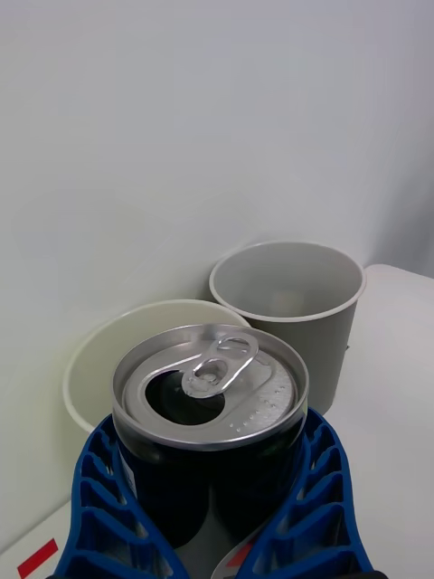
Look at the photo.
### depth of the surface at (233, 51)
431 millimetres

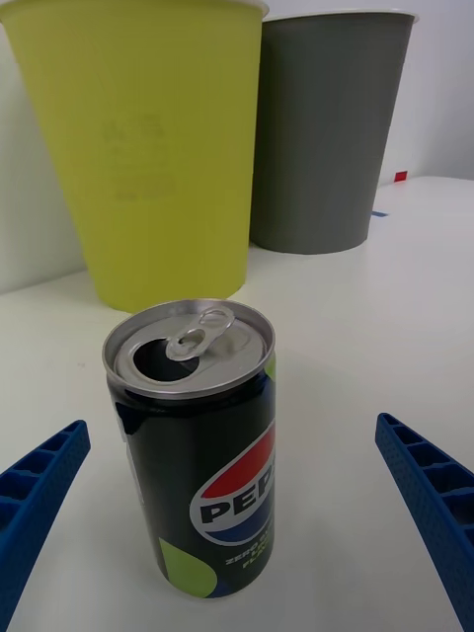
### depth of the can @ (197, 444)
105 millimetres

